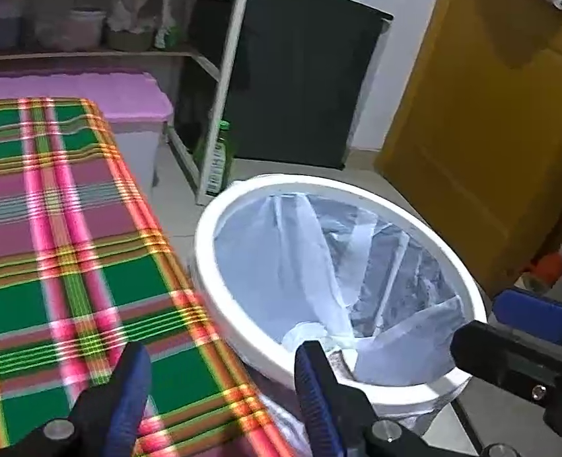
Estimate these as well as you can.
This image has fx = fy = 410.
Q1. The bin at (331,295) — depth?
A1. It's roughly 436 millimeters from the lens.

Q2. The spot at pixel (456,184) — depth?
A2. It's roughly 1386 millimeters from the lens.

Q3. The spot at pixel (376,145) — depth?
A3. It's roughly 1705 millimeters from the lens.

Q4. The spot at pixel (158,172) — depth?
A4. It's roughly 1271 millimeters from the lens.

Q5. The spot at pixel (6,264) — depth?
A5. It's roughly 214 millimeters from the lens.

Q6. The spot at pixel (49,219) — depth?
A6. It's roughly 257 millimeters from the lens.

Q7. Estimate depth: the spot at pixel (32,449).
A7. Roughly 60 millimeters.

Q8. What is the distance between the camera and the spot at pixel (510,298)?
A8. Maybe 168 millimeters.

